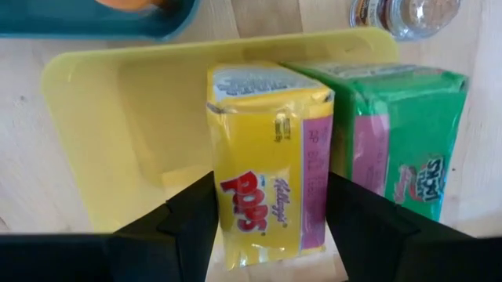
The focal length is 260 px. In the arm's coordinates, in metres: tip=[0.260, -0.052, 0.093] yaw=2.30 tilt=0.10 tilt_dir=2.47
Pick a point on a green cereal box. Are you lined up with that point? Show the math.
Green cereal box: at (400, 149)
Going straight down, the gripper lands at: (274, 183)
Offset right in the image ≈ 0.041 m
Offset up in the image ≈ 0.021 m
Image right, in the arm's axes = (cos(yaw), sin(yaw)) = (cos(2.30), sin(2.30)) = (-0.666, 0.746)
Image up, in the arm's axes = (-sin(yaw), cos(yaw)) = (-0.746, -0.666)
Move = offset right × image right + offset up × image up = 0.041 × (-0.666, 0.746) + 0.021 × (-0.746, -0.666) = (-0.043, 0.017) m
Goal = tip + move = (0.260, -0.052) + (-0.043, 0.017) = (0.217, -0.035) m
Length of the move = √((-0.043)² + 0.017²) = 0.046 m
Lined up (within 0.02 m)? 0.046 ≥ 0.02, so no
